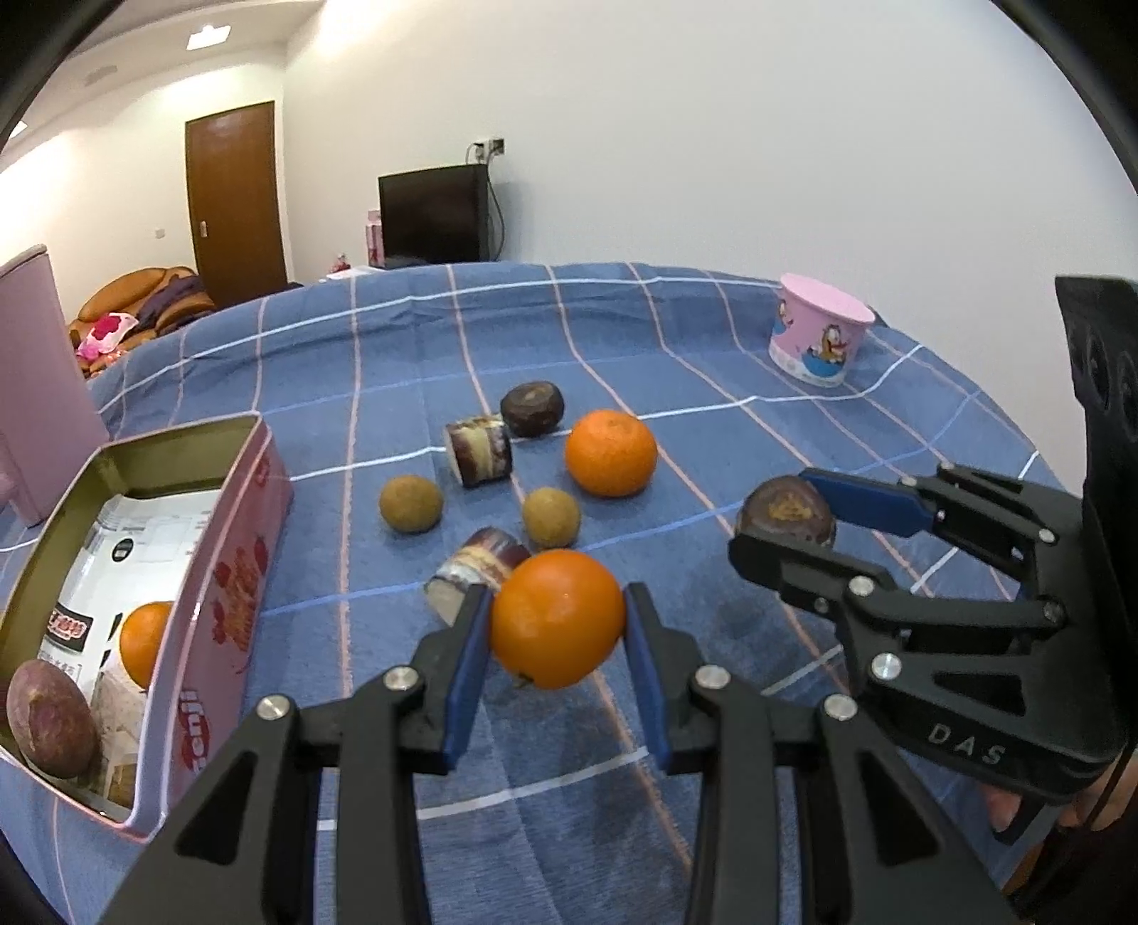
(1) Tapping the pink tin at 819,326 on its right edge sends it which way, toward the centre or away from the centre of the image?
Solution: toward the centre
(2) Right or left: which direction should I push the pink tin at 819,326 to close its gap with the photo's centre line?
Solution: left
